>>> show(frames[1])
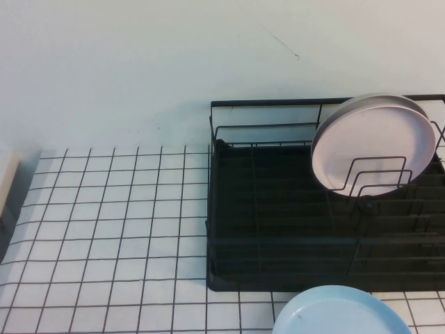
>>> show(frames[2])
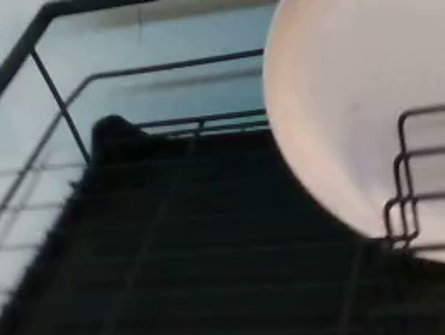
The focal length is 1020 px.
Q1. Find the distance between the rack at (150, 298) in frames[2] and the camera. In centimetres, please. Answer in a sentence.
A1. The camera is 53.6 cm from the rack at (150, 298) in frames[2].

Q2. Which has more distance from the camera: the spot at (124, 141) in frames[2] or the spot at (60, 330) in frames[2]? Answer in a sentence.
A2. The spot at (124, 141) in frames[2] is more distant.

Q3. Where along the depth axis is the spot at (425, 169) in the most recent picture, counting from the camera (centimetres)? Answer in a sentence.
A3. It's about 48.9 cm away.

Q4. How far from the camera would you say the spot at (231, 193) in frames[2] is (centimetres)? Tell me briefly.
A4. 58.0 cm.

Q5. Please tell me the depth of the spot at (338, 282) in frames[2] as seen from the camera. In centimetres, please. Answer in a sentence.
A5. I'd say 49.9 cm.

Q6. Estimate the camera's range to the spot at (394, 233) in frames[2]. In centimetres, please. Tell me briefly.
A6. Approximately 49.2 cm.

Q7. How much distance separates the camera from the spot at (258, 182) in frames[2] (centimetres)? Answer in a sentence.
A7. I'd say 57.8 cm.

